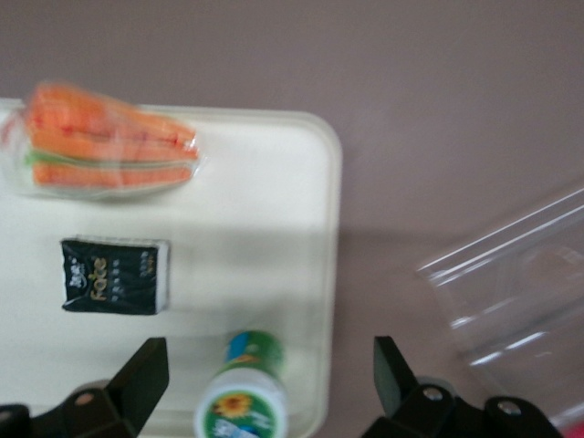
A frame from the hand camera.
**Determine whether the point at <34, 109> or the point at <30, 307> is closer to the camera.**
point at <34, 109>

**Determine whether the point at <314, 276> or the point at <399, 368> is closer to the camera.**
point at <399, 368>

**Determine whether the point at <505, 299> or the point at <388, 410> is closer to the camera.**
point at <388, 410>

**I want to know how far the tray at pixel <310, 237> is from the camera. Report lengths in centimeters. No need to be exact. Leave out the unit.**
28

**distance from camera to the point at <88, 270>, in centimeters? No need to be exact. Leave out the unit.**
26

